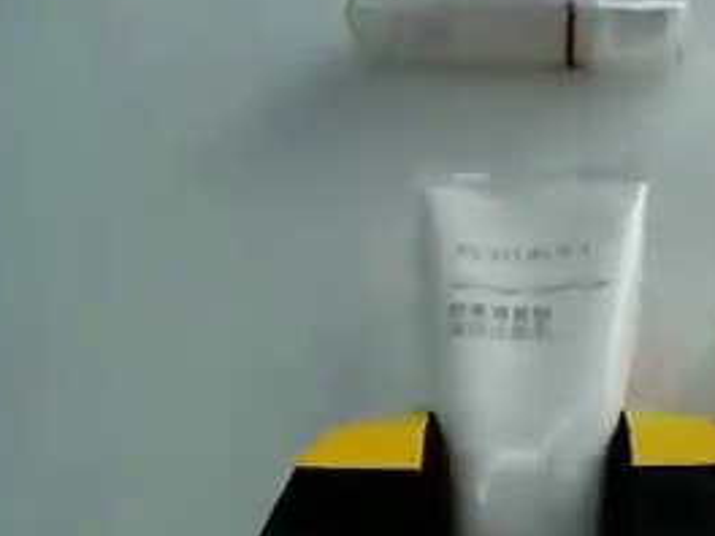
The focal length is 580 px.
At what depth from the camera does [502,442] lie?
10.6 cm

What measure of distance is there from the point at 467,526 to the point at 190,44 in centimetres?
23.6

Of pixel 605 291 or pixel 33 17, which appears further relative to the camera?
pixel 33 17

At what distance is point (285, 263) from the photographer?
17.6cm

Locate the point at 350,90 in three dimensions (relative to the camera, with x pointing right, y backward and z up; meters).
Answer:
(-0.004, -0.207, 0.065)

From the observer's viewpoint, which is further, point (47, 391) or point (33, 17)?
point (33, 17)

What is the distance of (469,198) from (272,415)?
0.08 m

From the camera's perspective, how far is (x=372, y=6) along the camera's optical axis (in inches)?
7.45

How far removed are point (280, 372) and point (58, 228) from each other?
0.12 metres

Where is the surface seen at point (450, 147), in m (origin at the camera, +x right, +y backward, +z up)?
(0.030, -0.181, 0.039)

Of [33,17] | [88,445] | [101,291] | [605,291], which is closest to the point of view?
[605,291]

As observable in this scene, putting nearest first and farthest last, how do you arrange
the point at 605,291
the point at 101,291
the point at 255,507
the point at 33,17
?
1. the point at 605,291
2. the point at 255,507
3. the point at 101,291
4. the point at 33,17

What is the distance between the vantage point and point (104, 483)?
0.16 metres

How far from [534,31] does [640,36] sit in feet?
0.12

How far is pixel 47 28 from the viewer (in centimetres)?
31.3

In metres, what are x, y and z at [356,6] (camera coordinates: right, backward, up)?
(-0.004, -0.192, 0.093)

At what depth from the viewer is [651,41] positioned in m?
0.17

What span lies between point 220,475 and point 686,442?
11.7 centimetres

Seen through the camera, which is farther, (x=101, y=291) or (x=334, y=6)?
(x=334, y=6)

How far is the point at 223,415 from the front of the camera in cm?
15.7

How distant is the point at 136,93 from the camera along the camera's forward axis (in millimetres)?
243

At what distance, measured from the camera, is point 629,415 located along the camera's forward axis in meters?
0.10

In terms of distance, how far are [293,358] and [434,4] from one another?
125 millimetres
